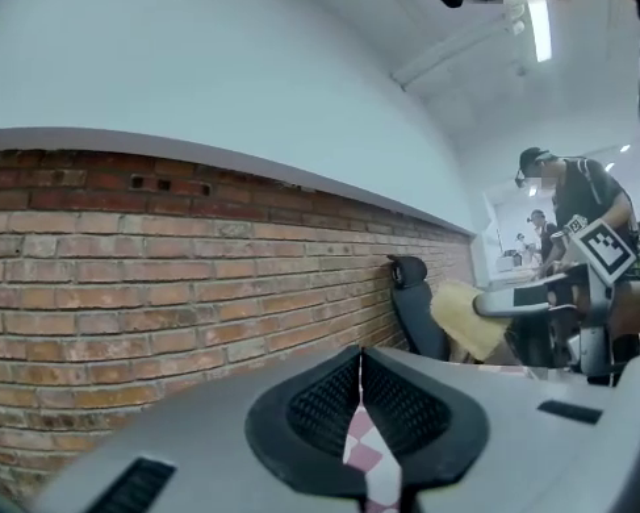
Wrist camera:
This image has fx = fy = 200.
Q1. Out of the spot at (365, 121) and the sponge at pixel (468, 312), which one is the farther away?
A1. spot at (365, 121)

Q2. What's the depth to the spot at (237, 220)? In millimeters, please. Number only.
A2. 609

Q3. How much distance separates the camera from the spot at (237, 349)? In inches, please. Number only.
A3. 21.2

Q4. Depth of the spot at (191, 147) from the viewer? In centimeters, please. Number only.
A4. 44.1

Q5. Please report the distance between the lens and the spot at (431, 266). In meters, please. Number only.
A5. 1.370

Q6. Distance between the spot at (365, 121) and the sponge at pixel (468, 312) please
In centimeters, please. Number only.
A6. 108.6

